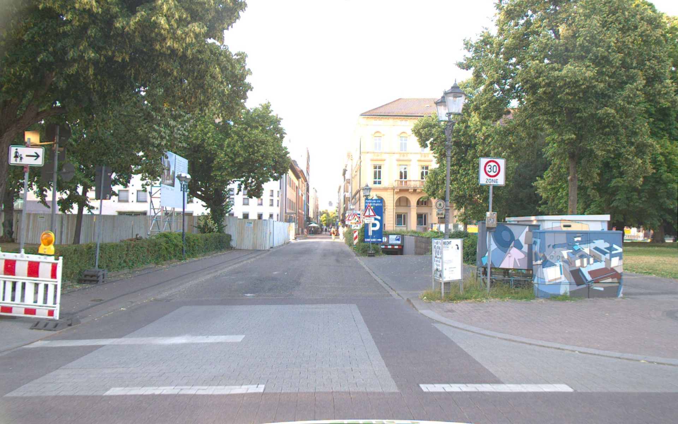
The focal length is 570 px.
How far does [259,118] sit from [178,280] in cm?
1988

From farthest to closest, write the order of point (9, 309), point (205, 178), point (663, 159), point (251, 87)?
1. point (205, 178)
2. point (663, 159)
3. point (251, 87)
4. point (9, 309)

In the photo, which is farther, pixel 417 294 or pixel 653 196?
pixel 653 196

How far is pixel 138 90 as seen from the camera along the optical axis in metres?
13.0

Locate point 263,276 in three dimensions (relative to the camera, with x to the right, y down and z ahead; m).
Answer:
(-2.79, 2.23, 19.74)

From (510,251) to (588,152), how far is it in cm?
1473

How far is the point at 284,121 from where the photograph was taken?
130 feet

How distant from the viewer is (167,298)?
1379cm

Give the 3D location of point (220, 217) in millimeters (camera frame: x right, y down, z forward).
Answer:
(-8307, 588, 38060)

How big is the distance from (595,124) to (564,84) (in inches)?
110

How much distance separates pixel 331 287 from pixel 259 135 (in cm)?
1988

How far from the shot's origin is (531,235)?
13.3 meters

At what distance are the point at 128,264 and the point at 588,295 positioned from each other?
14291 millimetres

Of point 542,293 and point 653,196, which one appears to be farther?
point 653,196

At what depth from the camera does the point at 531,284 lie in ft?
42.5

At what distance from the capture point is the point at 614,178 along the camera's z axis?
36.6 metres

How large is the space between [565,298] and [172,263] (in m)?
16.9

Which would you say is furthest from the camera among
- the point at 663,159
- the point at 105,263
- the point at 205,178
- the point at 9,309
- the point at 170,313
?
the point at 205,178

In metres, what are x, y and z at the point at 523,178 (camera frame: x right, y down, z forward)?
(16.18, -2.59, 51.66)

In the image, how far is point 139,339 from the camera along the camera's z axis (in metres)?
8.34

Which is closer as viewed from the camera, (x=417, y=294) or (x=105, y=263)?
(x=417, y=294)

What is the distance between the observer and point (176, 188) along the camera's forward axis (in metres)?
29.3

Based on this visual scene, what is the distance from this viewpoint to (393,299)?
13350 millimetres
